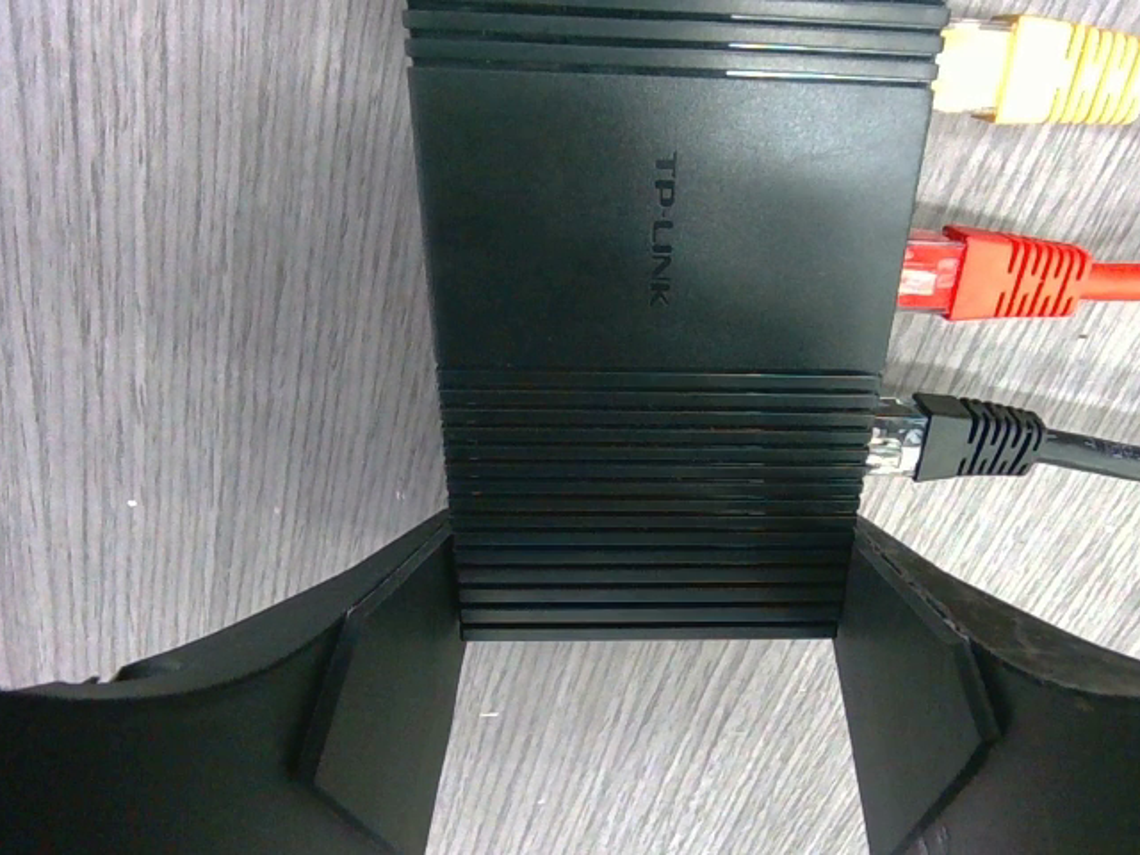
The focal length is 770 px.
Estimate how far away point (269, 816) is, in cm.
7.1
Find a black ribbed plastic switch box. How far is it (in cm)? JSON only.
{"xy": [668, 143], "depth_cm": 9.5}
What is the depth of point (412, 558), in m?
0.114
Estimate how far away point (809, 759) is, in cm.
19.3
